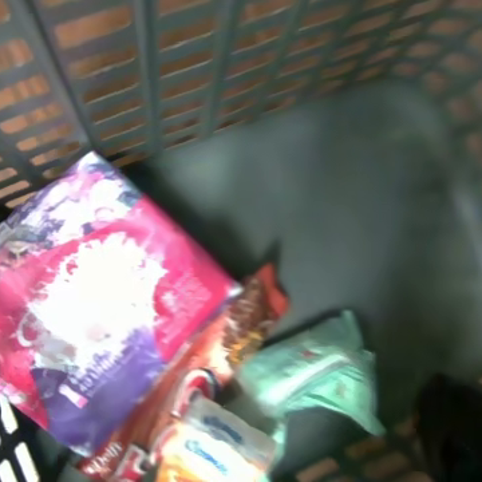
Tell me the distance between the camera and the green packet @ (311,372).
26.7cm
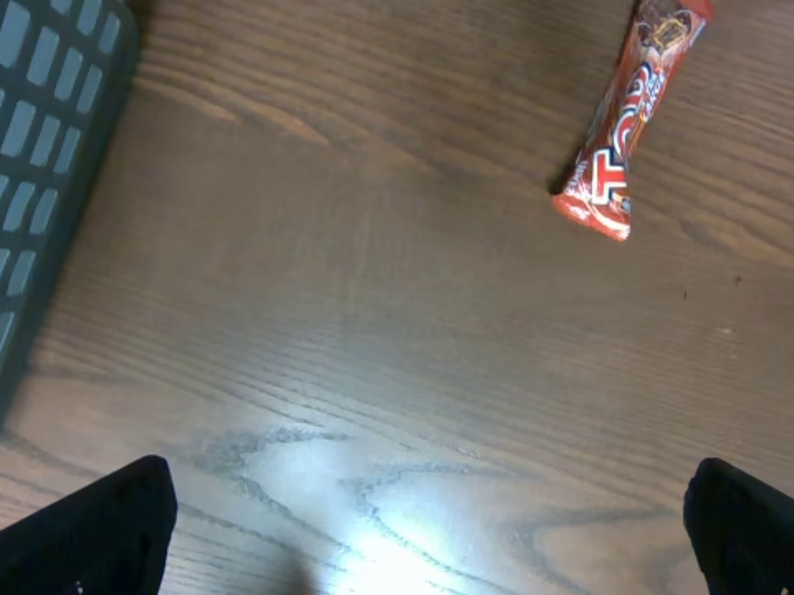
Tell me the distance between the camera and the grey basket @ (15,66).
23.7cm
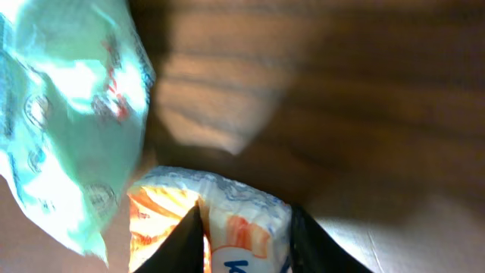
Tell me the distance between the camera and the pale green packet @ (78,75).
8.4cm
